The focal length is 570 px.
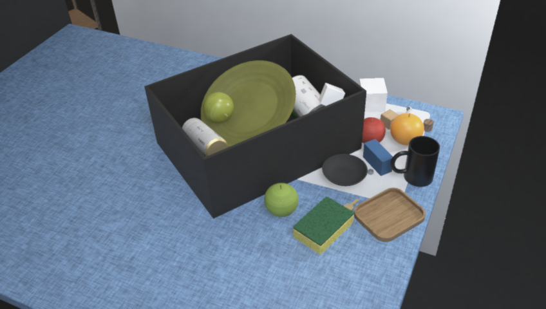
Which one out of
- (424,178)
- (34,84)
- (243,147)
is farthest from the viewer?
(34,84)

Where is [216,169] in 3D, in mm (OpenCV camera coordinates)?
(-113, 30, 1126)

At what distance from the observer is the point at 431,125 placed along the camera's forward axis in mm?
1385

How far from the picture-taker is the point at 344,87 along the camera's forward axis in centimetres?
130.6

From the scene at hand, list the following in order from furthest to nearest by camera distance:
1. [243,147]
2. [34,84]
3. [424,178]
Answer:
1. [34,84]
2. [424,178]
3. [243,147]

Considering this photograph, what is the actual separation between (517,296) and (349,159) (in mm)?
1143

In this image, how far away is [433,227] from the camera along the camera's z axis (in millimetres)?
2107

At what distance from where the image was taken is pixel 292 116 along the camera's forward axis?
142.2 cm

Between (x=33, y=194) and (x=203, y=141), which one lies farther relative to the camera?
(x=33, y=194)

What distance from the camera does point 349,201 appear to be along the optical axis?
4.045 feet

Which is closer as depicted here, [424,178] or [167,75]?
[424,178]

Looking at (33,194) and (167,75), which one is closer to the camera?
(33,194)

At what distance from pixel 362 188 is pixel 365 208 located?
6.5cm

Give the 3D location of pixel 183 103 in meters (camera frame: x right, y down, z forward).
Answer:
(-0.215, -0.122, 1.368)

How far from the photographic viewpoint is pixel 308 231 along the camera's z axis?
113.0 cm

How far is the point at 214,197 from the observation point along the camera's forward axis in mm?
1171

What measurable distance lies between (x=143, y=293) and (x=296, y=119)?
0.458 meters

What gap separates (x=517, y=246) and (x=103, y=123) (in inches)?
64.78

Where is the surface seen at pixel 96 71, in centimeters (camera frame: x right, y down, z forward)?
(-51.2, -24.1, 164.9)

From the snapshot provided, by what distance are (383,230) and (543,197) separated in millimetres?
1548

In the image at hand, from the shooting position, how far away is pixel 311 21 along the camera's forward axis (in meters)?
1.765

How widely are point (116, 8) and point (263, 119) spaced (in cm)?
108.8

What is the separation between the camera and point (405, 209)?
120.4cm
